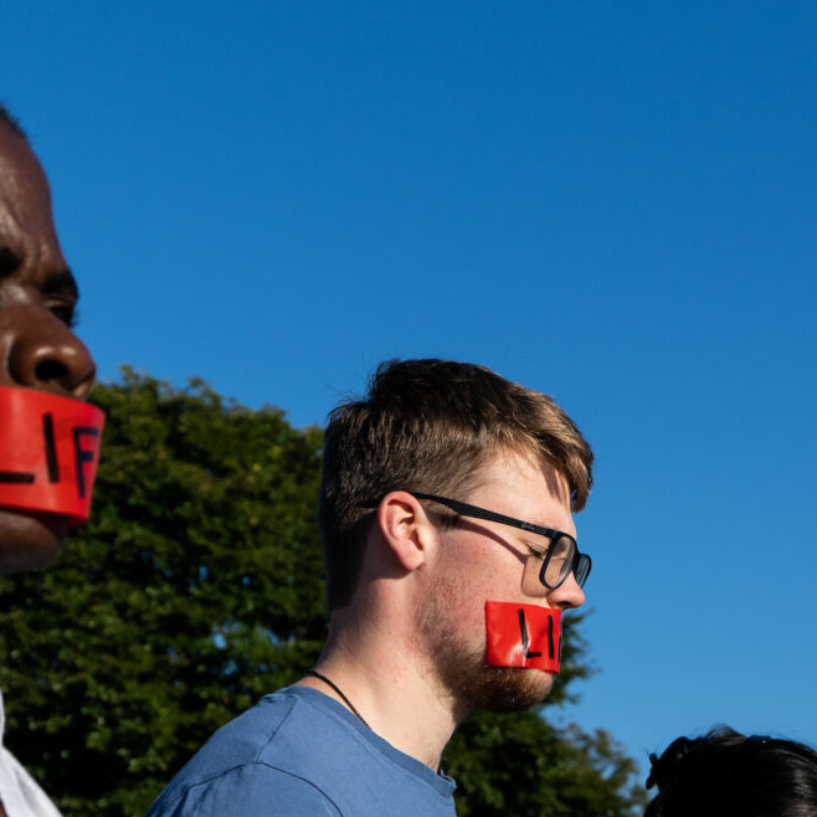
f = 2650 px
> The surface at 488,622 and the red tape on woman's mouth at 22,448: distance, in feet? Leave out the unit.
1.9
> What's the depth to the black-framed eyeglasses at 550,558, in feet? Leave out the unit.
6.0
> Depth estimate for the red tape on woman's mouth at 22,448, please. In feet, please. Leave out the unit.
4.2
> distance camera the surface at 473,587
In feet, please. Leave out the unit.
5.9
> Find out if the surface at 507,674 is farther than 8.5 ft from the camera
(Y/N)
N
